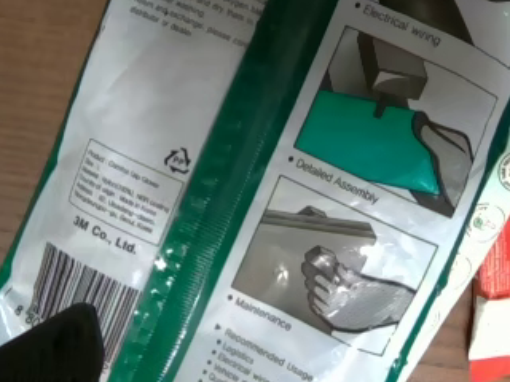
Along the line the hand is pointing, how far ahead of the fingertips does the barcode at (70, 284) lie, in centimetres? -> Approximately 5.9 centimetres
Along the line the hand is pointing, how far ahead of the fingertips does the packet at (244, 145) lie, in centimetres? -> Approximately 6.8 centimetres
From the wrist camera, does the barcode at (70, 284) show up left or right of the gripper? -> Left
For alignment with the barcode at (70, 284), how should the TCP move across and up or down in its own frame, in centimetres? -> 7.6 centimetres left, 3.9 centimetres down
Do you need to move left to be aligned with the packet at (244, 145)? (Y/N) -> Y
